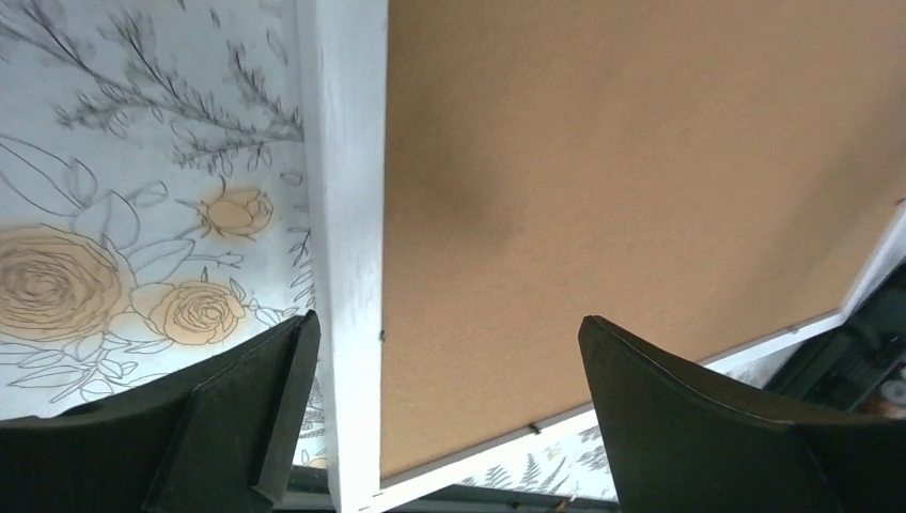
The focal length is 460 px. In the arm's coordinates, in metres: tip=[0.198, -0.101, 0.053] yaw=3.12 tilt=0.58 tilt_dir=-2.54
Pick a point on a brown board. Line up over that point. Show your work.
Brown board: at (646, 149)
Going straight down, the gripper lands at: (410, 272)
Gap right in the image ~ 0.113 m
Gap up in the image ~ 0.031 m
Image right, in the arm's axes = (cos(yaw), sin(yaw)) = (cos(3.12), sin(3.12)) = (-1.000, 0.022)
Image up, in the arm's axes = (-sin(yaw), cos(yaw)) = (-0.022, -1.000)
Move = gap right * image right + gap up * image up = 0.113 * (-1.000, 0.022) + 0.031 * (-0.022, -1.000) = (-0.114, -0.029) m
Target = tip + move = (0.198, -0.101) + (-0.114, -0.029) = (0.084, -0.130) m
Length of the move = sqrt((-0.114)**2 + (-0.029)**2) = 0.118 m
Lined up before the move (within 0.02 m)? 0.118 >= 0.02, so no
